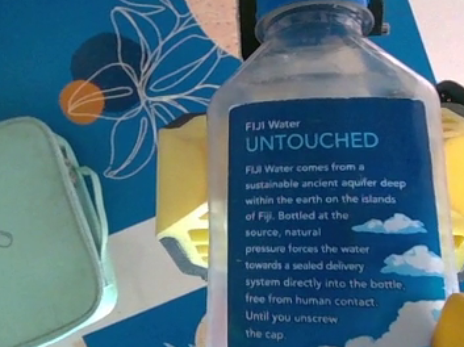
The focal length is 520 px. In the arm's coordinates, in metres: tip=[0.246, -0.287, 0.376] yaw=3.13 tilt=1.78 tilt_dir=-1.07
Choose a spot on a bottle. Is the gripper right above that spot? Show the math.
Bottle: pixel (334, 276)
Going straight down, the gripper lands at: (198, 324)
Offset right in the picture: about 0.002 m
Offset up in the picture: about -0.001 m
Picture right, in the arm's axes = (cos(yaw), sin(yaw)) = (cos(3.13), sin(3.13)) = (-1.000, 0.012)
Picture up, in the arm's axes = (-sin(yaw), cos(yaw)) = (-0.012, -1.000)
Move = offset right * picture right + offset up * picture up = 0.002 * (-1.000, 0.012) + (-0.001) * (-0.012, -1.000) = (-0.002, 0.001) m
New position = tip + move = (0.246, -0.287) + (-0.002, 0.001) = (0.244, -0.286) m
Distance to move = sqrt((-0.002)^2 + 0.001^2) = 0.002 m
Lined up (within 0.02 m)? 0.002 < 0.02, so yes
